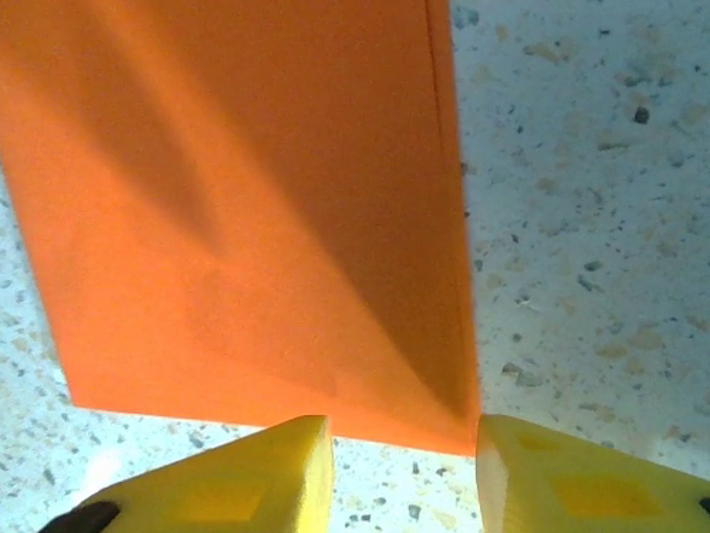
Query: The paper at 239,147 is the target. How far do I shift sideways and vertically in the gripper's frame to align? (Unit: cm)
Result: Left by 2.9 cm and up by 4.4 cm
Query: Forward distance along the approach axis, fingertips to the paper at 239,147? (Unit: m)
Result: About 0.025 m
